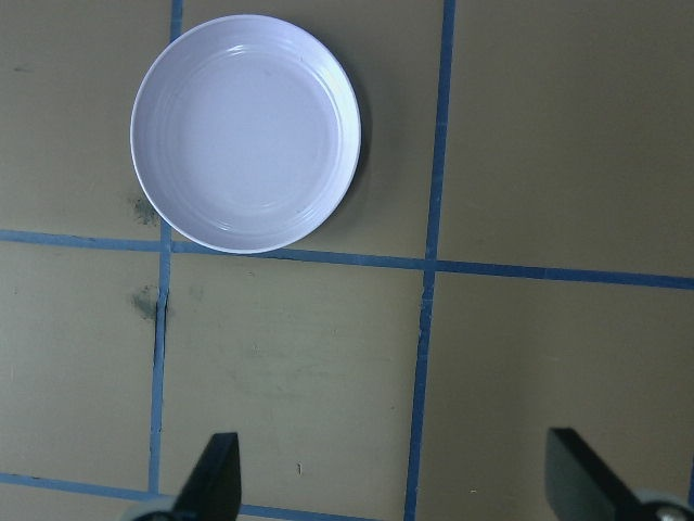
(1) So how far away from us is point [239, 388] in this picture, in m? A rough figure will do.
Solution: 0.46 m
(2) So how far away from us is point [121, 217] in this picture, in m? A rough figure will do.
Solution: 0.46 m
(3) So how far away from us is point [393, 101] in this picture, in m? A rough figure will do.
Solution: 0.43 m
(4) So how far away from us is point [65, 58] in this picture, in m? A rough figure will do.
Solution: 0.46 m
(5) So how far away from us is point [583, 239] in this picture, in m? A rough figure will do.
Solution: 0.42 m
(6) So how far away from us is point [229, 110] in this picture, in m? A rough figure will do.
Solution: 0.44 m
